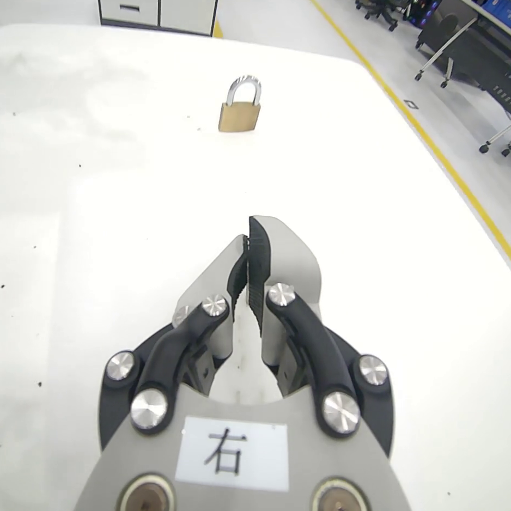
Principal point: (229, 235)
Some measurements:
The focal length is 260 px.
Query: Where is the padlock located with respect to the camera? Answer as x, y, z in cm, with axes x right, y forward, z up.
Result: (0.6, 29.4, 12.7)
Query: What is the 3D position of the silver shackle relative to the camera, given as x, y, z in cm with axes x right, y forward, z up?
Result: (1.7, 26.6, 15.5)
